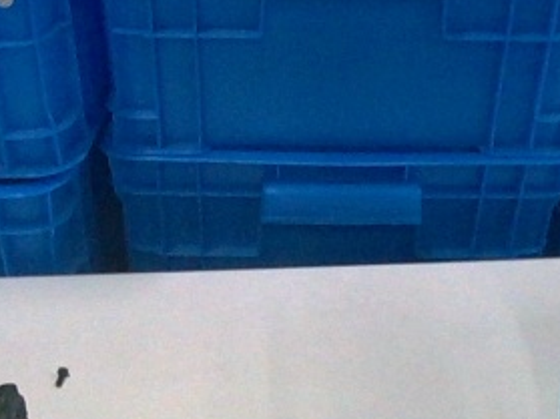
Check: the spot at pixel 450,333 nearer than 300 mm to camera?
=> nope
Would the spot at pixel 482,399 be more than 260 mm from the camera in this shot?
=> yep
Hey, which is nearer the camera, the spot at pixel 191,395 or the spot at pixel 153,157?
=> spot at pixel 191,395
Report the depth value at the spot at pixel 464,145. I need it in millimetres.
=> 531
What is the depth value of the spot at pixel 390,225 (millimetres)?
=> 551
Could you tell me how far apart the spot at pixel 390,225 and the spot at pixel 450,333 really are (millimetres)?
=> 112
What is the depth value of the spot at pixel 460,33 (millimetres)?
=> 488
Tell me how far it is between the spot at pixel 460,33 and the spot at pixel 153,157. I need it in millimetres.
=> 206
